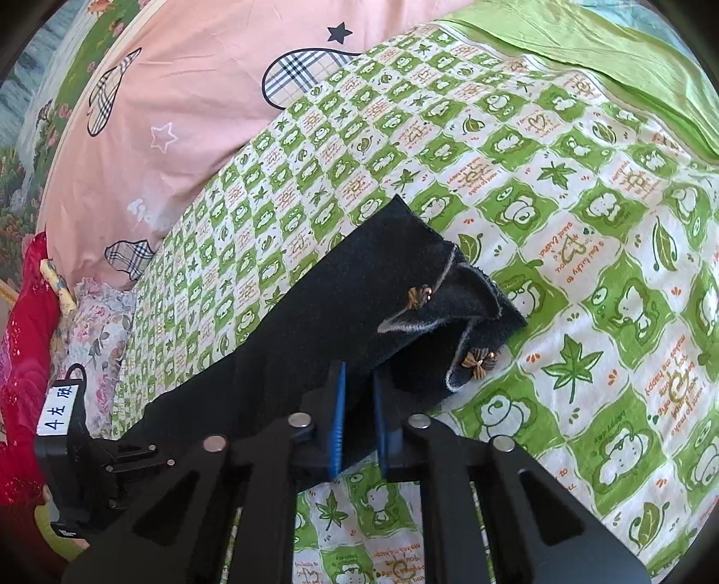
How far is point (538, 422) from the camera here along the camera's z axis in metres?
0.091

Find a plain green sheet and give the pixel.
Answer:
(607,50)

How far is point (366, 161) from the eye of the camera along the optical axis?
262 mm

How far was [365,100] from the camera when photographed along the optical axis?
304 mm

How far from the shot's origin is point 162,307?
0.407 metres

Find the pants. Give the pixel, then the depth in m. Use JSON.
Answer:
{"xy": [342, 306], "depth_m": 0.157}

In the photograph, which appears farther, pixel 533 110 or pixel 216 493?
pixel 533 110

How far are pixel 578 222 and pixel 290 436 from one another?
0.548ft

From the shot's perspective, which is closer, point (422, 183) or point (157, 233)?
point (422, 183)

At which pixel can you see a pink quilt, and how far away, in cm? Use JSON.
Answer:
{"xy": [202, 99], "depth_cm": 32.8}

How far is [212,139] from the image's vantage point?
387mm

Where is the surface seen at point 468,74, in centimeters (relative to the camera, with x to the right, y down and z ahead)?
(12.9, -25.6, 22.3)

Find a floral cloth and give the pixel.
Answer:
(99,324)

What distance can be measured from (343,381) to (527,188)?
15.7 cm

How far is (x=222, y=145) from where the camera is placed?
0.399m

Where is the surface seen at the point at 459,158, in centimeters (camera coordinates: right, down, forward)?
(8.1, -10.8, 18.7)

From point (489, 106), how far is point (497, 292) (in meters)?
0.194

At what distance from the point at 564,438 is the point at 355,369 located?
99 millimetres

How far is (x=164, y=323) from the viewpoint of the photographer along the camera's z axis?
391 millimetres

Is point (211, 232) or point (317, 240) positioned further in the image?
point (211, 232)

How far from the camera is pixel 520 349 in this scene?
0.110 meters
